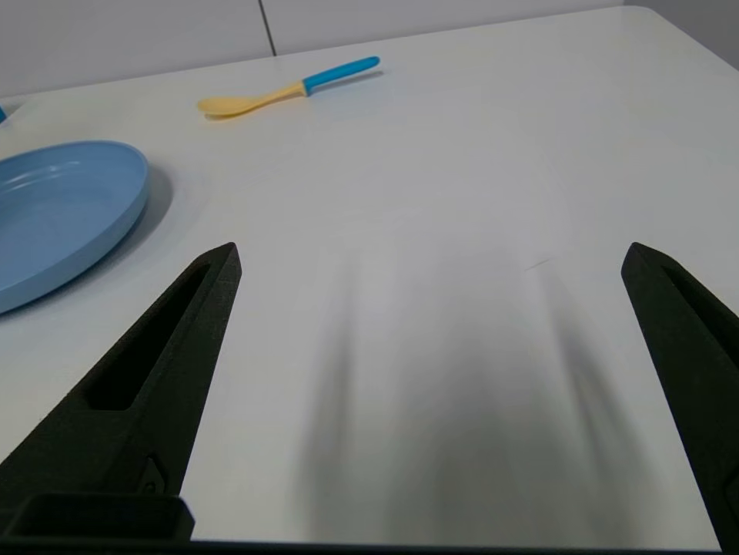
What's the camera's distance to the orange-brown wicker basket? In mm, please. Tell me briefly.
The camera can't see the orange-brown wicker basket from here.

